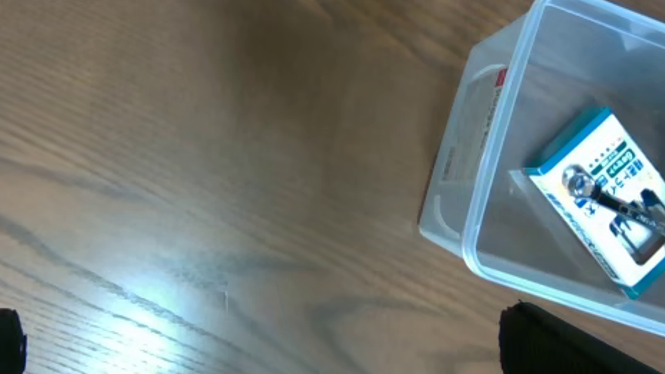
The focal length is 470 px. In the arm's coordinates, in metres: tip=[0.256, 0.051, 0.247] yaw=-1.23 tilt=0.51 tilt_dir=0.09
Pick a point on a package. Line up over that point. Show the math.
Package: at (594, 146)
Spot straight below the gripper: (228, 219)
Error right in the picture ≈ 0.273 m
Error up in the picture ≈ 0.058 m
Picture right, in the arm's axes = (cos(yaw), sin(yaw)) = (cos(-1.23), sin(-1.23)) = (0.334, -0.942)
Picture up, in the arm's axes = (-sin(yaw), cos(yaw)) = (0.942, 0.334)
Move = error right × picture right + error up × picture up = 0.273 × (0.334, -0.942) + 0.058 × (0.942, 0.334) = (0.146, -0.238) m
Target = tip + move = (0.256, 0.051) + (0.146, -0.238) = (0.402, -0.187) m
Length of the move = √(0.146² + (-0.238)²) = 0.279 m
Lined up before moving (within 0.02 m)? 0.279 ≥ 0.02, so no
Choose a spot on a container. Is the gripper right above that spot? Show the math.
Container: at (584, 55)
Spot straight below the gripper: (228, 219)
Error right in the picture ≈ 0.265 m
Error up in the picture ≈ 0.128 m
Picture right, in the arm's axes = (cos(yaw), sin(yaw)) = (cos(-1.23), sin(-1.23)) = (0.334, -0.942)
Picture up, in the arm's axes = (-sin(yaw), cos(yaw)) = (0.942, 0.334)
Move = error right × picture right + error up × picture up = 0.265 × (0.334, -0.942) + 0.128 × (0.942, 0.334) = (0.209, -0.207) m
Target = tip + move = (0.256, 0.051) + (0.209, -0.207) = (0.465, -0.156) m
Length of the move = √(0.209² + (-0.207)²) = 0.294 m
Lined up (within 0.02 m)? 0.294 ≥ 0.02, so no
